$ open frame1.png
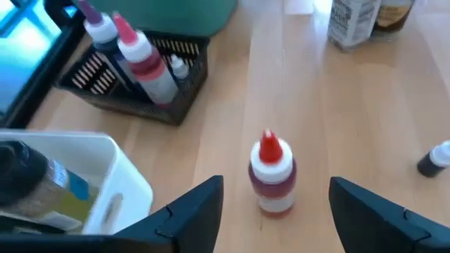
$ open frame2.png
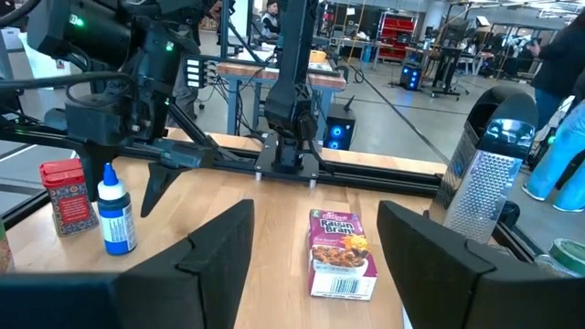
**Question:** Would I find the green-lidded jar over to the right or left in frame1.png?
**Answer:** left

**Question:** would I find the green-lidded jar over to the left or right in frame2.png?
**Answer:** right

